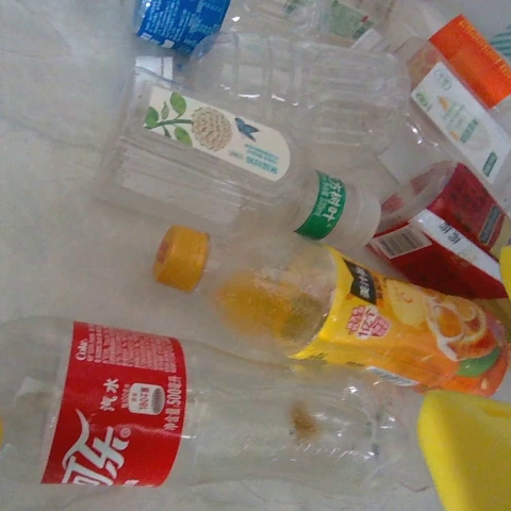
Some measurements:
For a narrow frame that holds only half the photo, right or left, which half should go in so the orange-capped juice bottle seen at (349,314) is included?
Right
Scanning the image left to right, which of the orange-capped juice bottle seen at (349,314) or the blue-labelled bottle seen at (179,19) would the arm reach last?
The orange-capped juice bottle
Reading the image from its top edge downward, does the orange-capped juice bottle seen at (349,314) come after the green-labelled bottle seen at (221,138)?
Yes
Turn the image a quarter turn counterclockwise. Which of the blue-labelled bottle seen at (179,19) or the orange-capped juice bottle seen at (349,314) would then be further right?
The orange-capped juice bottle
